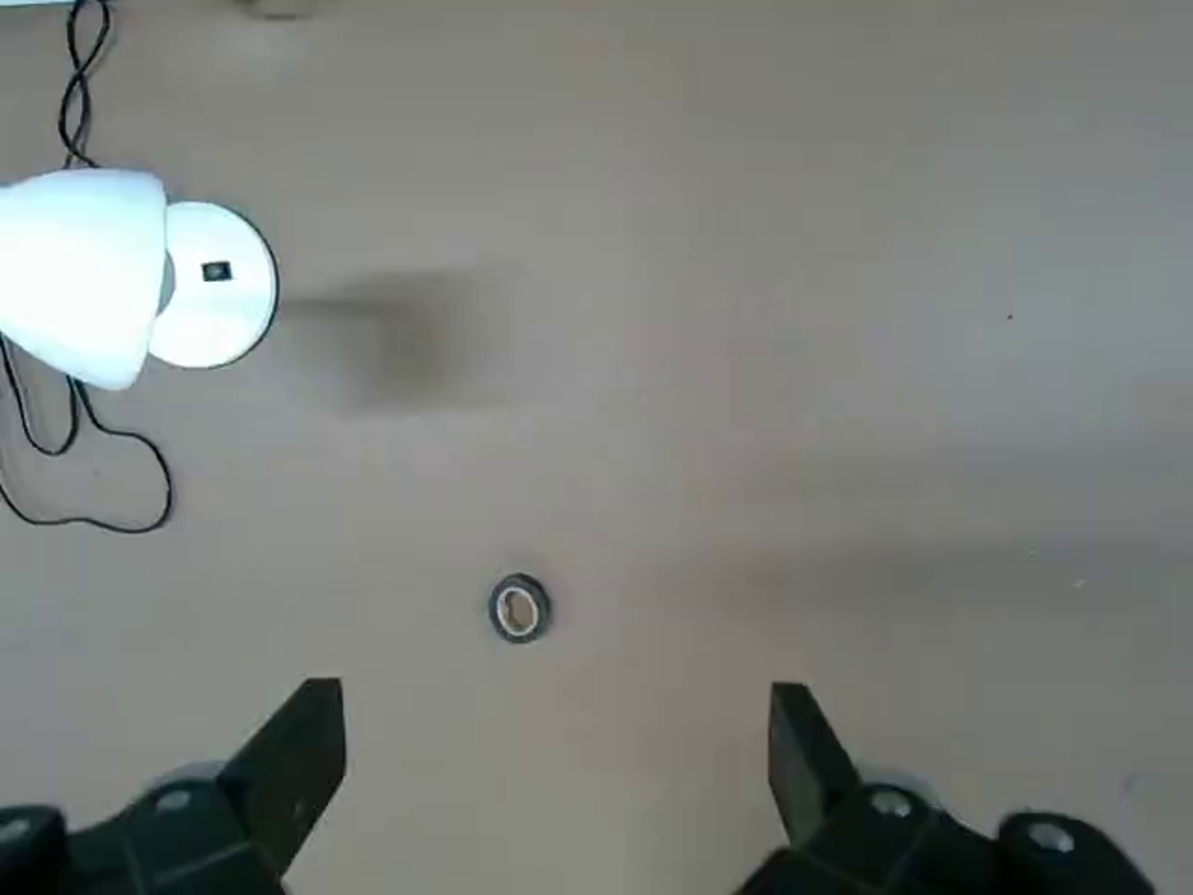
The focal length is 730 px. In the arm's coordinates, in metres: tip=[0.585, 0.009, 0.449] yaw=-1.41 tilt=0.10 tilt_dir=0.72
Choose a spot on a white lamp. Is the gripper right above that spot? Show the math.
White lamp: at (118, 275)
Spot straight below the gripper: (629, 498)
Gap right in the picture ≈ -0.227 m
Gap up in the picture ≈ 0.130 m
Picture right, in the arm's axes = (cos(yaw), sin(yaw)) = (cos(-1.41), sin(-1.41)) = (0.160, -0.987)
Picture up, in the arm's axes = (-sin(yaw), cos(yaw)) = (0.987, 0.160)
Move = gap right × picture right + gap up × picture up = -0.227 × (0.160, -0.987) + 0.130 × (0.987, 0.160) = (0.092, 0.245) m
Target = tip + move = (0.585, 0.009) + (0.092, 0.245) = (0.677, 0.254) m
Length of the move = √(0.092² + 0.245²) = 0.262 m
Lined up (within 0.02 m)? 0.262 ≥ 0.02, so no
